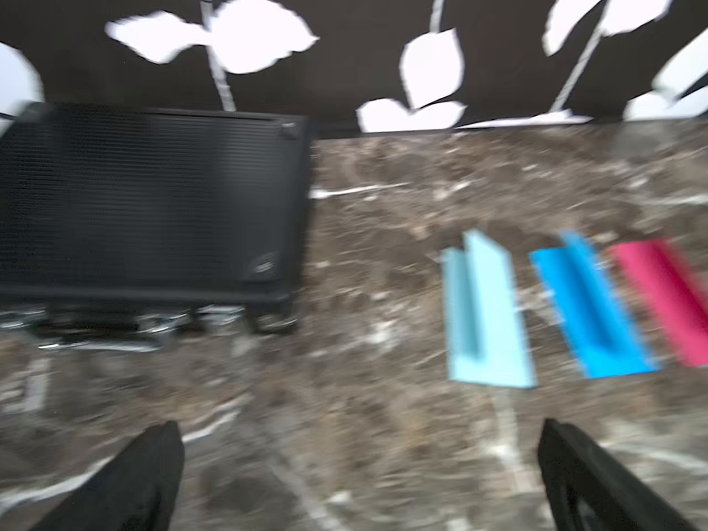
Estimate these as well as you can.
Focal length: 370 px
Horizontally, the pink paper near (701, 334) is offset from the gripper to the right.
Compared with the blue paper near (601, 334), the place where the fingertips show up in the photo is lower.
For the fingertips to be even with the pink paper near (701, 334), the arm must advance 7.6 in.
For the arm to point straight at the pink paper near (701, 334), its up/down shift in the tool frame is 5.5 in down.
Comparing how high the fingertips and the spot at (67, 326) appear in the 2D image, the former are lower.
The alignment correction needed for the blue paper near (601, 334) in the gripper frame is 8.2 in to the right and 5.3 in down.
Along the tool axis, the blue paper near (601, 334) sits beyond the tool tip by 7.4 in.
